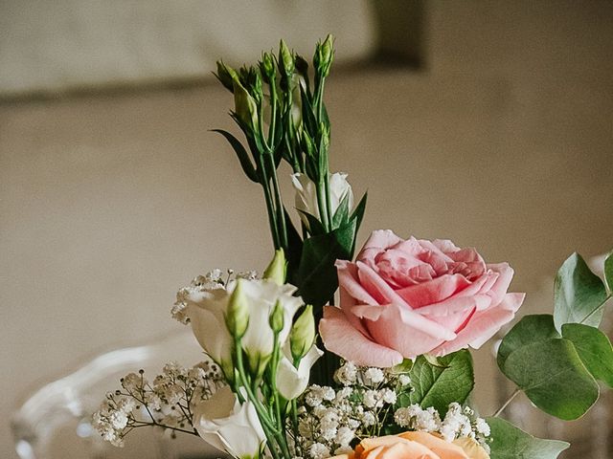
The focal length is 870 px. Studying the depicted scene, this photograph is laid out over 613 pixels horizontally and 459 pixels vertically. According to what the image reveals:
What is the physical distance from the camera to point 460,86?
1721mm

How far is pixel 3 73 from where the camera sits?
156 centimetres

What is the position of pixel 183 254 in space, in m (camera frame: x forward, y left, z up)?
(1.68, 0.24, -0.05)

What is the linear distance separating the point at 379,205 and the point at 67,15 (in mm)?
680

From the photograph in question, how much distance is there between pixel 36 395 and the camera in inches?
49.9

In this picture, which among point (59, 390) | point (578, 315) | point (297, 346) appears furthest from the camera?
point (59, 390)

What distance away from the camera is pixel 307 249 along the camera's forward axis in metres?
0.57

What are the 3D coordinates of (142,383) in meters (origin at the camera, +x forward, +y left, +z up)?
(0.61, 0.12, -0.11)

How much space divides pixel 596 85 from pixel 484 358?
601mm

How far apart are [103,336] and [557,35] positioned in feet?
3.54

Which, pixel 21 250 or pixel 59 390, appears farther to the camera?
pixel 21 250

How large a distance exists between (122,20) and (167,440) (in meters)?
0.74

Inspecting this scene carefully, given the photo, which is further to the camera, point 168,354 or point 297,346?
point 168,354

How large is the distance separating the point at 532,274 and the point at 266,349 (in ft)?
4.68

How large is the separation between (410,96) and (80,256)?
71cm

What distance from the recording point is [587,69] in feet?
5.82

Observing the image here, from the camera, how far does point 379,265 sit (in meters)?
0.53

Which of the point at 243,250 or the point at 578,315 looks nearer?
the point at 578,315

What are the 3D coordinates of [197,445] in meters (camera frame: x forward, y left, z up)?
(1.46, 0.18, -0.36)

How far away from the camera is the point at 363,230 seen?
1.73m

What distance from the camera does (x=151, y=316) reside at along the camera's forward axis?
66.7 inches

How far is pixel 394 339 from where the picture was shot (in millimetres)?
511

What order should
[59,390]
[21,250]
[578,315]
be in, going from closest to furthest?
[578,315] < [59,390] < [21,250]
